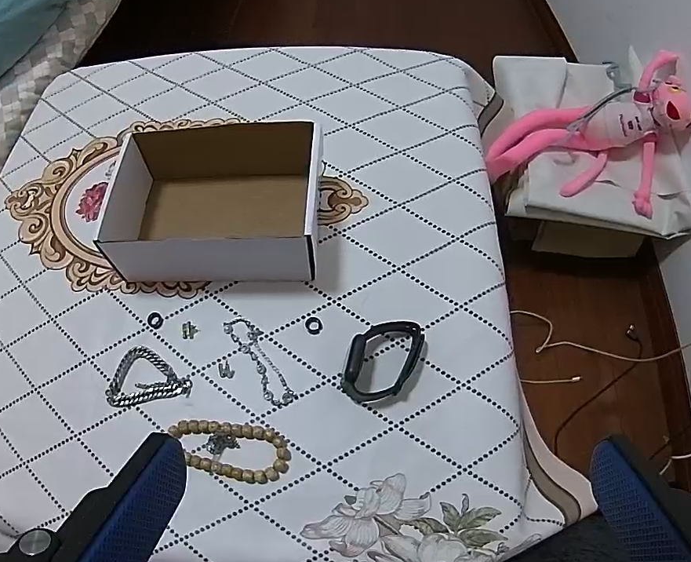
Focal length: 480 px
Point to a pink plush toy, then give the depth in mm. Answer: (620, 127), 750 mm
